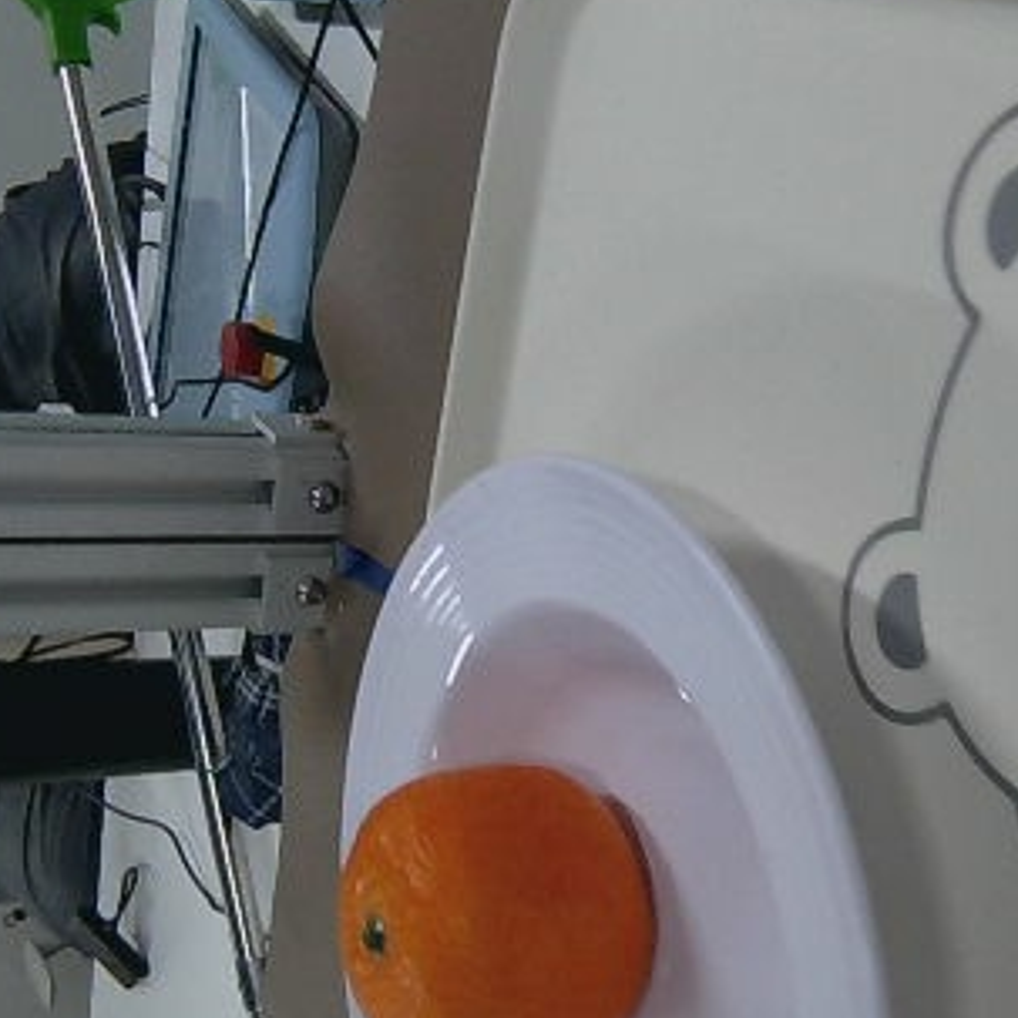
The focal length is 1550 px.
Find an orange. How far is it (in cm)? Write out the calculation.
Pixel: (498, 925)
Endpoints: (341, 923), (653, 923)
Size in pixels = 653 - 341 = 312 px
Actual size ≈ 6.8 cm
Depth = focal length * actual size / size in pixels = 1550 * 6.8 / 312 = 33.8 cm
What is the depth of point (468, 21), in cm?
40.8
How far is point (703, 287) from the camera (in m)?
0.32
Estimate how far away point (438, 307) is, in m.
0.43
